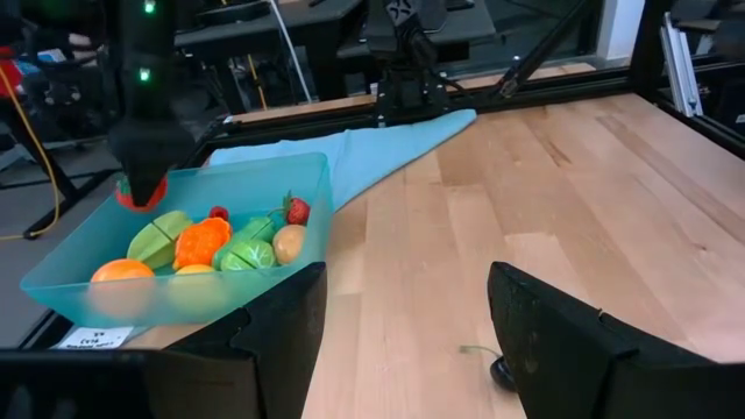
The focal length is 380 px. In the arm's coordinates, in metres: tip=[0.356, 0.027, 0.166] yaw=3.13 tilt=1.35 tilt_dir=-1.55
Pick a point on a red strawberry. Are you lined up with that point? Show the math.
Red strawberry: at (296, 205)
Going straight down, the gripper lands: below the picture
Gap right in the picture ≈ -0.121 m
Gap up in the picture ≈ 0.274 m
Picture right, in the arm's axes = (cos(yaw), sin(yaw)) = (cos(3.13), sin(3.13)) = (-1.000, 0.012)
Picture up, in the arm's axes = (-sin(yaw), cos(yaw)) = (-0.012, -1.000)
Move = gap right * picture right + gap up * picture up = -0.121 * (-1.000, 0.012) + 0.274 * (-0.012, -1.000) = (0.118, -0.275) m
New position = tip + move = (0.356, 0.027) + (0.118, -0.275) = (0.474, -0.248) m
Length of the move = sqrt(0.118^2 + (-0.275)^2) = 0.299 m
Lined up (within 0.02 m)? 0.299 >= 0.02, so no
